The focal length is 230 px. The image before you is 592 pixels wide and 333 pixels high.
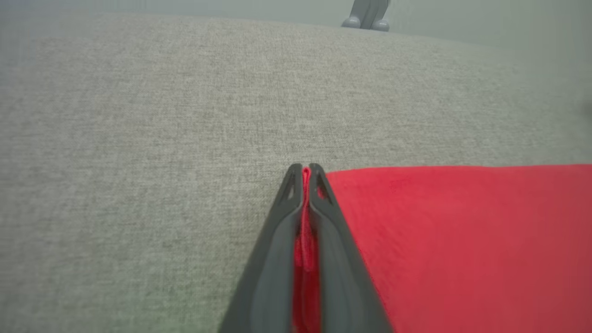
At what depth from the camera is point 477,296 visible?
0.086 metres

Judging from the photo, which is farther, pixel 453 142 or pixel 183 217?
pixel 453 142

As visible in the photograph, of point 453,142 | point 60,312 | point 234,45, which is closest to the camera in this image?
point 60,312

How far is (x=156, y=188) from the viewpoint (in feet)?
0.314

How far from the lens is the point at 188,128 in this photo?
0.114 metres

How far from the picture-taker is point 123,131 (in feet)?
0.355

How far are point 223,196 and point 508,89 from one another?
23.4cm

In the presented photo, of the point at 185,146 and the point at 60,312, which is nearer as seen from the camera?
the point at 60,312

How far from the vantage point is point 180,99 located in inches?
4.85

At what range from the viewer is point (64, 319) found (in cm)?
6.9

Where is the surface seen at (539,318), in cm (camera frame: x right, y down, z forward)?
(9.9, 6.5, 8.4)

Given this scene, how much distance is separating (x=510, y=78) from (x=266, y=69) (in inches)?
8.37

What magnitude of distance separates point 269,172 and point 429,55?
7.09 inches

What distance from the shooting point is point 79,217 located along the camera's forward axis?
0.086 meters

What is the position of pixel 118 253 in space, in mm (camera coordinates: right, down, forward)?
(-65, 35, 81)

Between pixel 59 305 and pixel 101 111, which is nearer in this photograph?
pixel 59 305

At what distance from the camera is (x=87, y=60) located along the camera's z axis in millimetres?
133

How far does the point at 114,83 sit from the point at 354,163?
0.457ft

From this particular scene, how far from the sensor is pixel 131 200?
9.2 cm

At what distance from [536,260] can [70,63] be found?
0.270 m

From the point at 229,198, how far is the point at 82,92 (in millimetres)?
104

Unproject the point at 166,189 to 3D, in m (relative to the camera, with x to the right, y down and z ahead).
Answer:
(-0.055, 0.013, 0.096)

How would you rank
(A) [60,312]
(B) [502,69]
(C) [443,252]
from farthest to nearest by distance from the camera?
(B) [502,69] → (C) [443,252] → (A) [60,312]
